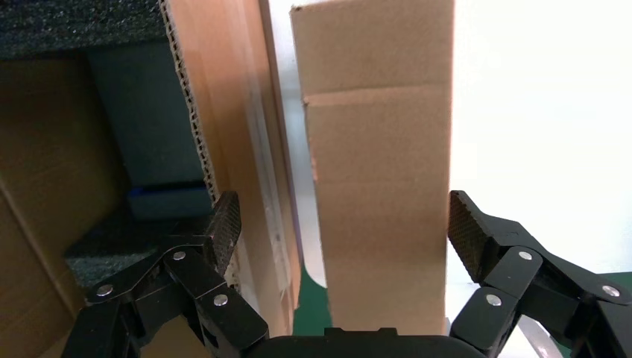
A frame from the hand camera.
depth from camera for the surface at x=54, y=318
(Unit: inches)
Approximately 15.0 inches.
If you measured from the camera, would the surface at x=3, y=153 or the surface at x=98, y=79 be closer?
The surface at x=3, y=153.
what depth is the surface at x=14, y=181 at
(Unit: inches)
Approximately 13.7 inches.
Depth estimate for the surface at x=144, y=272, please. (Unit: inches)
Approximately 4.0 inches.
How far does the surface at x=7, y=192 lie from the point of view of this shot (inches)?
Approximately 13.4 inches.
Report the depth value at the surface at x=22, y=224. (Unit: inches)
Approximately 13.9 inches.
